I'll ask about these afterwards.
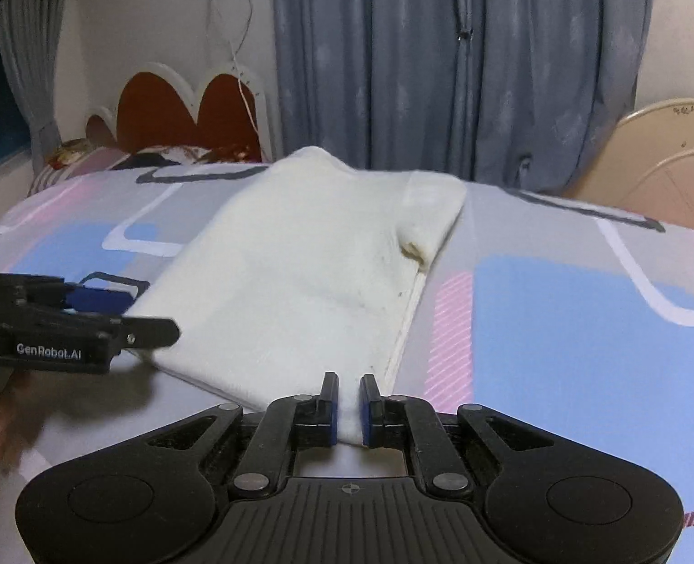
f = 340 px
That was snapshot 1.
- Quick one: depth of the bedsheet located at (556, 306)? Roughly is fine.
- 21 centimetres
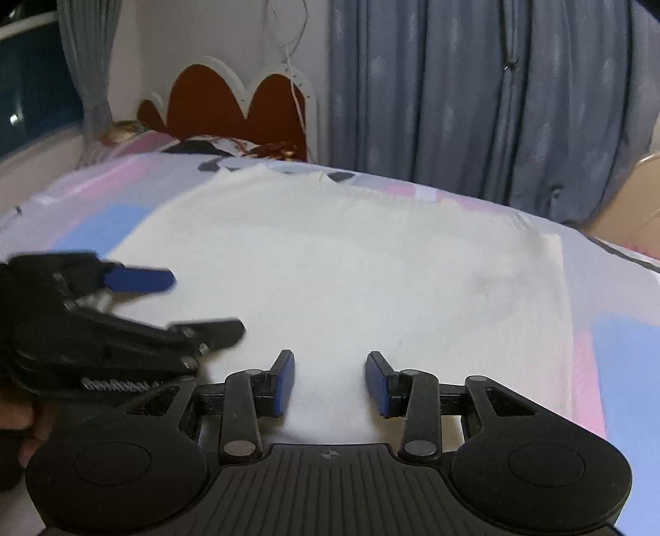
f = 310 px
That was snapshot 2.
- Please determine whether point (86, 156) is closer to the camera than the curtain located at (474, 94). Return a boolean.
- false
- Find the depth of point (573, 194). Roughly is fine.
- 81 centimetres
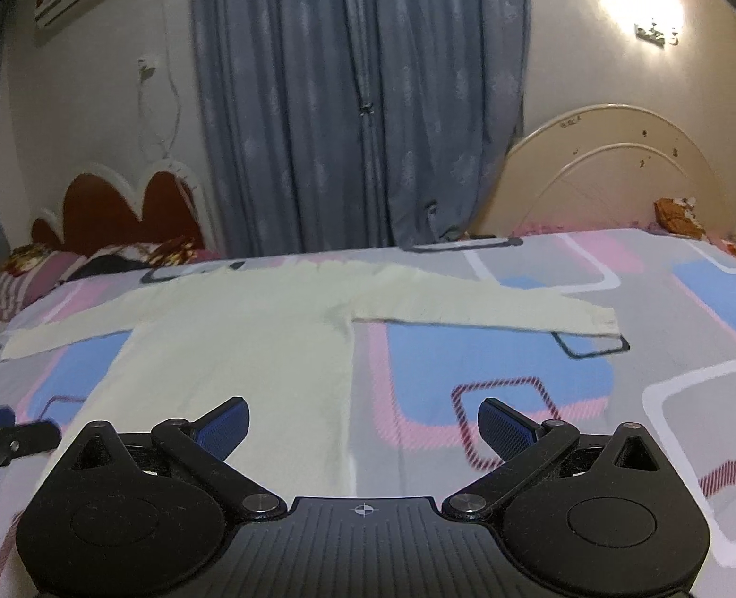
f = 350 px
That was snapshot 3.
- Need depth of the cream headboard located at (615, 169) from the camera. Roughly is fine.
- 126 centimetres
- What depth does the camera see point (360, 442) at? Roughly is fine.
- 30 centimetres
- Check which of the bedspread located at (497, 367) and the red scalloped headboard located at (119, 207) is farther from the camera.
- the red scalloped headboard
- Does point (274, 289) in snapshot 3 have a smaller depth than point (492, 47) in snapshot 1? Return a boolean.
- true
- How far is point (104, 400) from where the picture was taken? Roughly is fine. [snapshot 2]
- 10 centimetres
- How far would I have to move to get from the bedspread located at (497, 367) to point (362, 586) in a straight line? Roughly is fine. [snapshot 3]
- 36 centimetres
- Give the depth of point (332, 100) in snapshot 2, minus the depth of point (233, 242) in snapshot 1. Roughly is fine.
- 86 centimetres
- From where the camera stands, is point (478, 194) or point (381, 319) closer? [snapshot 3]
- point (381, 319)
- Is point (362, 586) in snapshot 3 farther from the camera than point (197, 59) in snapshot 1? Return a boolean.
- false
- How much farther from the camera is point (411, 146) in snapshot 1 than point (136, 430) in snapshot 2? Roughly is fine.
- 111 centimetres
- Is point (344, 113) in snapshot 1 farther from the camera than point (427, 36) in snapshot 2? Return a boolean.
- true
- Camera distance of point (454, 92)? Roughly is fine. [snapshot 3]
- 116 centimetres
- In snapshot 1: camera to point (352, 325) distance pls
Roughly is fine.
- 18 centimetres
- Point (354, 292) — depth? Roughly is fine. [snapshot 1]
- 20 centimetres
